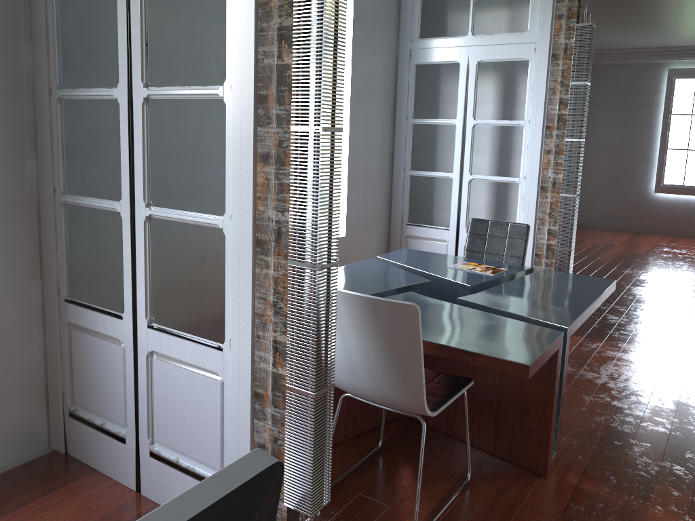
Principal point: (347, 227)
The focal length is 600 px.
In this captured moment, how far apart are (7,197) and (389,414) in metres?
2.07

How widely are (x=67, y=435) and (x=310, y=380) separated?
1521 mm

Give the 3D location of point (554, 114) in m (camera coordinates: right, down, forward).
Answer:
(1.51, -0.82, 4.37)

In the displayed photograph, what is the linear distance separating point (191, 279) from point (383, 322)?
699mm

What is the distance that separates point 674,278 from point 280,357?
243 inches

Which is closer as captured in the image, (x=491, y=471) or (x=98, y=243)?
(x=98, y=243)

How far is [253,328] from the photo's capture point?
1981 mm

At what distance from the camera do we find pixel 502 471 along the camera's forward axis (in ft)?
8.87

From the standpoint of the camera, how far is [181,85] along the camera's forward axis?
2.07 m

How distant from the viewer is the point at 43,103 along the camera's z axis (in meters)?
2.50

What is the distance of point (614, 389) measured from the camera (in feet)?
11.9

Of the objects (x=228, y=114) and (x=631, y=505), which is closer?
(x=228, y=114)

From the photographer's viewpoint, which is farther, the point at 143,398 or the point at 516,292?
the point at 516,292

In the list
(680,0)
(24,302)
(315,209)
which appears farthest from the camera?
(680,0)

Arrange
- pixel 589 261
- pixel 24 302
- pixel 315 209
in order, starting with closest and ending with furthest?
pixel 315 209
pixel 24 302
pixel 589 261

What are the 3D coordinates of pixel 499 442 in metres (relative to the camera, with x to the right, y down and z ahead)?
(0.71, 1.01, 2.80)

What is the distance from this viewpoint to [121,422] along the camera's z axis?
2479 mm

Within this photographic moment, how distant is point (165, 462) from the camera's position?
2324 millimetres

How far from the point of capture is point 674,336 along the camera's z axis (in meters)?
4.69

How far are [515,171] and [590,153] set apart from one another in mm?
6252

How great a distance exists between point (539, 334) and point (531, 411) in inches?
15.2

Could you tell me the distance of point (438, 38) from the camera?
15.8 ft

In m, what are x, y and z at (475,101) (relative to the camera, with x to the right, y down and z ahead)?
(1.00, -0.98, 4.71)
